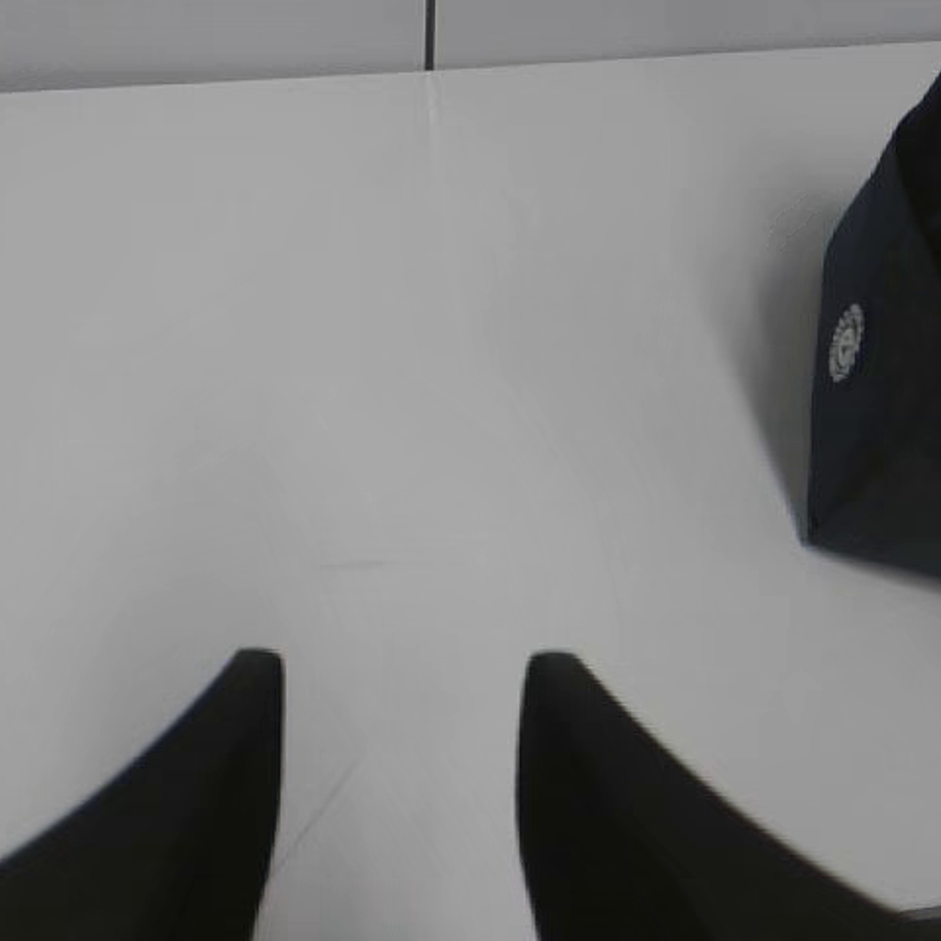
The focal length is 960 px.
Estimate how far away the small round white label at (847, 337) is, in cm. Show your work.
Actual size ≈ 3.5 cm
Opposite edges: (836, 383), (856, 303)
Size in the image = √((856 − 836)² + (383 − 303)²) = 82 px
Distance from the camera = focal length × actual size / size in the image = 960 × 3.5 / 82 = 41.0 cm
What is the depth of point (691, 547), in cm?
41.8
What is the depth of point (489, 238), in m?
0.567
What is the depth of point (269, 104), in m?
0.670
